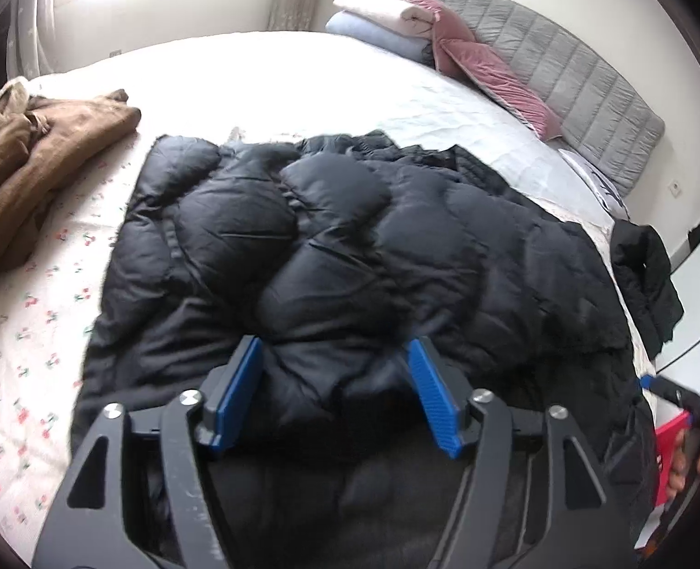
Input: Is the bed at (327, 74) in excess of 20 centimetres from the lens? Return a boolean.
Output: true
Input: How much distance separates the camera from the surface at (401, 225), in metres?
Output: Approximately 0.15 metres.
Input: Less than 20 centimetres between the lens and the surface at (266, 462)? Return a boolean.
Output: true
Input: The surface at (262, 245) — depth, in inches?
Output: Somewhere near 5 inches.
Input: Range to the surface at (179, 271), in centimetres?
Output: I'd say 12 centimetres.
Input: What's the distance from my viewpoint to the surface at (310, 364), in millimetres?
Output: 119 millimetres, roughly.
